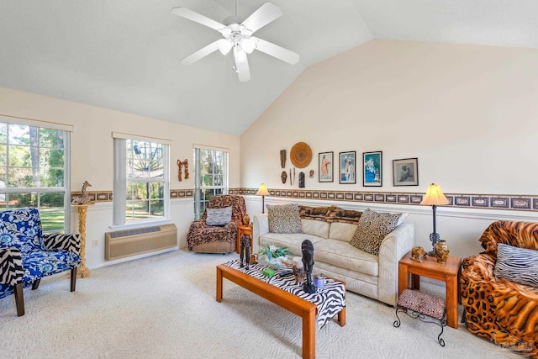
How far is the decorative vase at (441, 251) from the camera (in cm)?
242.6
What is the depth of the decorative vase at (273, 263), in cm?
246.7
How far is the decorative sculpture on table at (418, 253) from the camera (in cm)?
255.9
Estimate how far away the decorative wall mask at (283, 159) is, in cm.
478.9
